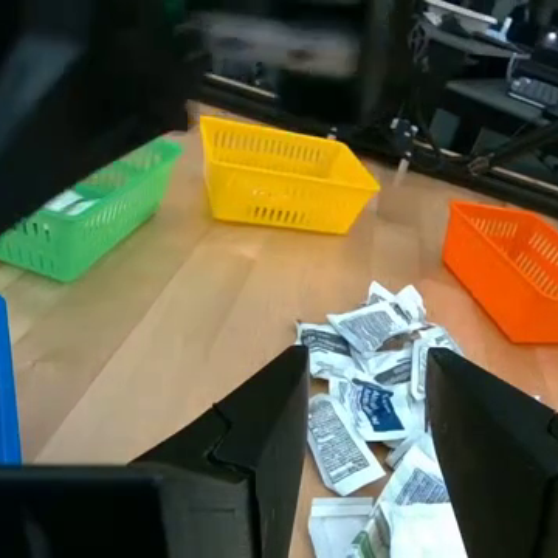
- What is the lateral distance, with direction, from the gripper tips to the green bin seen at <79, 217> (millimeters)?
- 145 mm left, more or less.
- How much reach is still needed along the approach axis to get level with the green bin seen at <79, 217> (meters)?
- Around 0.182 m forward.
